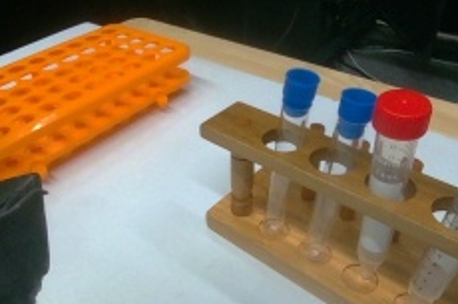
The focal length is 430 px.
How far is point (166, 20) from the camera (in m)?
1.662
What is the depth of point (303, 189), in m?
0.293
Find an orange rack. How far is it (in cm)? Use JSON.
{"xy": [62, 96], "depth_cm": 36.2}
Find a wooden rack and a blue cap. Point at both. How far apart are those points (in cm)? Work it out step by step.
Wooden rack: pixel (239, 130), depth ~ 23.9 cm
Blue cap: pixel (301, 80), depth ~ 19.9 cm
Offset in the image plane ~ 3.2 cm
Depth offset = 23.9 - 19.9 = 4.0 cm
Straight-line distance = sqrt(offset in the image plane**2 + depth offset**2) = sqrt(3.2**2 + 4.0**2) = 5.1 cm
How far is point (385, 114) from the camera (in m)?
0.163
